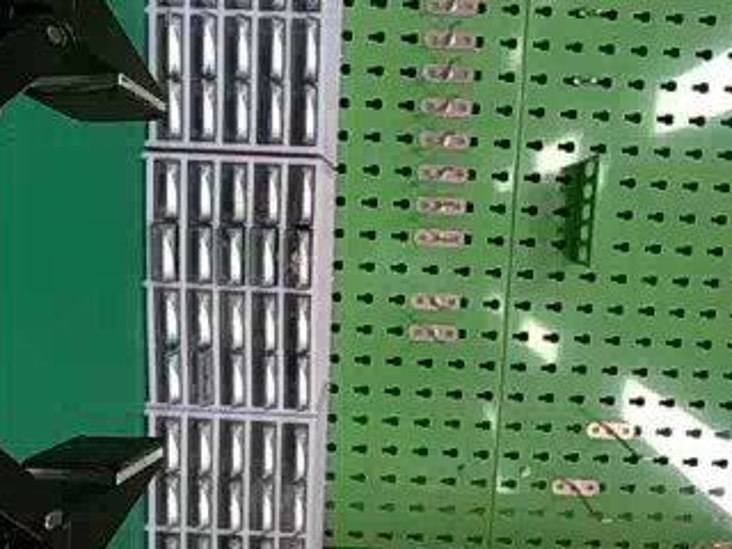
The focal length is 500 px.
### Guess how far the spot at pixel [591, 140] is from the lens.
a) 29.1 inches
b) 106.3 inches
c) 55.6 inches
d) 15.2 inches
a) 29.1 inches

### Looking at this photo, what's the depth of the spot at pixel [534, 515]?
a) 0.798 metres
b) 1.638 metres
a) 0.798 metres

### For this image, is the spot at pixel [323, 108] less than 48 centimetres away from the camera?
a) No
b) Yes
a) No

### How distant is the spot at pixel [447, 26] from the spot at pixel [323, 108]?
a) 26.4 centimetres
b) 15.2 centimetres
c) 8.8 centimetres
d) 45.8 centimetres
a) 26.4 centimetres

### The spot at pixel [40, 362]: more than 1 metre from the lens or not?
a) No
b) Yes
a) No

